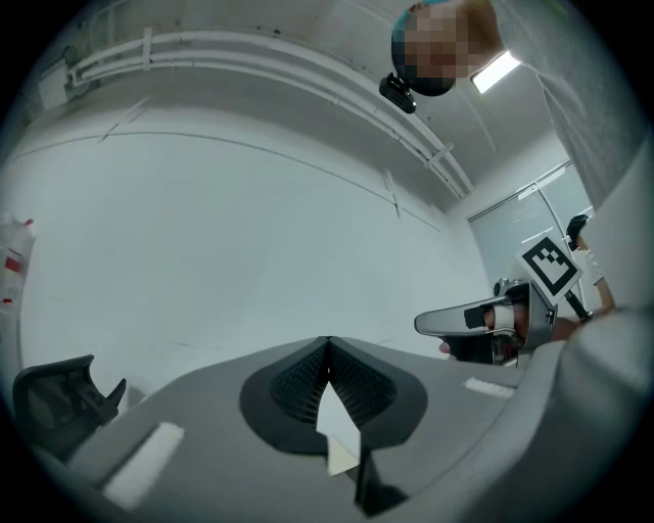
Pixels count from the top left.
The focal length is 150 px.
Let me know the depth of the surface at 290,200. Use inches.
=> 30.8
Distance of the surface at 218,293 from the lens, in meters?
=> 0.486
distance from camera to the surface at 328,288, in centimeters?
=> 69.0
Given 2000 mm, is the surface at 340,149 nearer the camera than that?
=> Yes
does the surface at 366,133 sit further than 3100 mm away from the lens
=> No
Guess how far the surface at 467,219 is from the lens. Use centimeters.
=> 159.0
